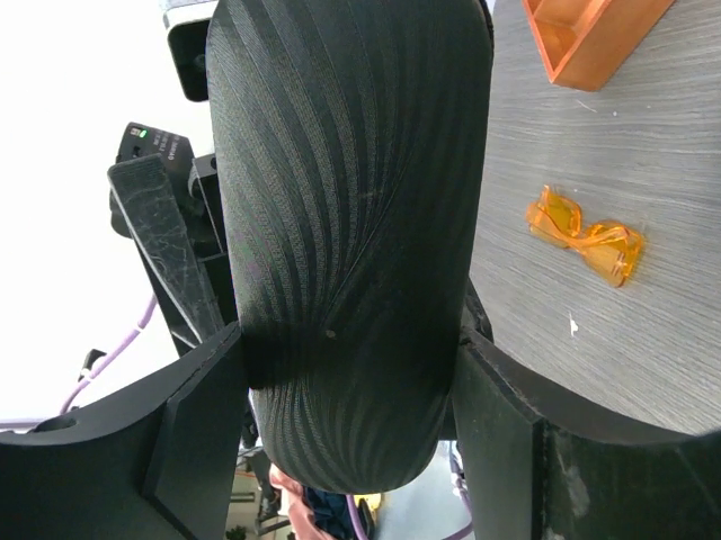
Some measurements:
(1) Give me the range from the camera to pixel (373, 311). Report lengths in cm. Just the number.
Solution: 11.2
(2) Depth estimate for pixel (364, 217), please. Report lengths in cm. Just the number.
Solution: 10.3
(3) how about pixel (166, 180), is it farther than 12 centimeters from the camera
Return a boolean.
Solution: true
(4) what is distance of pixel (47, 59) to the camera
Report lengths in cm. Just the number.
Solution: 62.1
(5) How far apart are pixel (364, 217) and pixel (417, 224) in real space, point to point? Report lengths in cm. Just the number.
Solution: 1.2
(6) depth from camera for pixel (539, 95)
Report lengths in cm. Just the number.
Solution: 52.9
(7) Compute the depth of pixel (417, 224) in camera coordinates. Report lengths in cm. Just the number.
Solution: 10.6
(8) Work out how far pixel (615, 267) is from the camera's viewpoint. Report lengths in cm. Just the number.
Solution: 37.8
